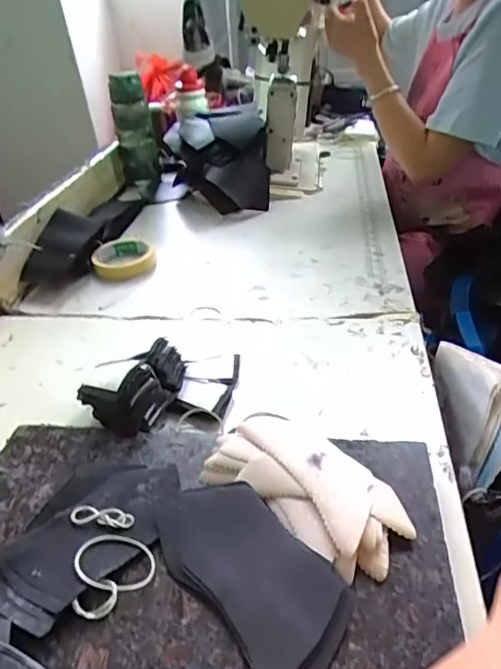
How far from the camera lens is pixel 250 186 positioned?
0.896m

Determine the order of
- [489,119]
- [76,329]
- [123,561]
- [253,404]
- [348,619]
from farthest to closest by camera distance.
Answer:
[489,119]
[76,329]
[253,404]
[123,561]
[348,619]

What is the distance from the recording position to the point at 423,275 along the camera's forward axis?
91.4 centimetres

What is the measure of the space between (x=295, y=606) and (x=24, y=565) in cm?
18.4

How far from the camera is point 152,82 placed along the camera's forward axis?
1.944 metres

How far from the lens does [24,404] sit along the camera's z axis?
1.751 ft

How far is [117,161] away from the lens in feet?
3.426

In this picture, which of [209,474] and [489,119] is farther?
[489,119]

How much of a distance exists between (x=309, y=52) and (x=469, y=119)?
529 millimetres

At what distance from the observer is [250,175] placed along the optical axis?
915 millimetres

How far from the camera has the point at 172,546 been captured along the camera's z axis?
35.6cm

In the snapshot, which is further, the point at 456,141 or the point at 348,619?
the point at 456,141

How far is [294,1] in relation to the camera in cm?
90.4

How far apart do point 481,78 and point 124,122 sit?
2.131 feet

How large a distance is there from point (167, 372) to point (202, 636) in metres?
0.240

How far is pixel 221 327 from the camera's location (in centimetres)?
61.3

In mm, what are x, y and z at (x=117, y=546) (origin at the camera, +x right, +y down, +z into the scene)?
(-92, 147, 357)

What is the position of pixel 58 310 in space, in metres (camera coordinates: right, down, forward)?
(-0.256, -0.032, 0.688)

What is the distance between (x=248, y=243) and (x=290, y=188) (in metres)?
0.218

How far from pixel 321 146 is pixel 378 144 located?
12.5 cm

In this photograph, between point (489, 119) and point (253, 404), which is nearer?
point (253, 404)

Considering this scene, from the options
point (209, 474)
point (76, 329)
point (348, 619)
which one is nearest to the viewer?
point (348, 619)

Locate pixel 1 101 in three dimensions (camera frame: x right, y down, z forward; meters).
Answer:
(-0.863, -0.805, 1.783)
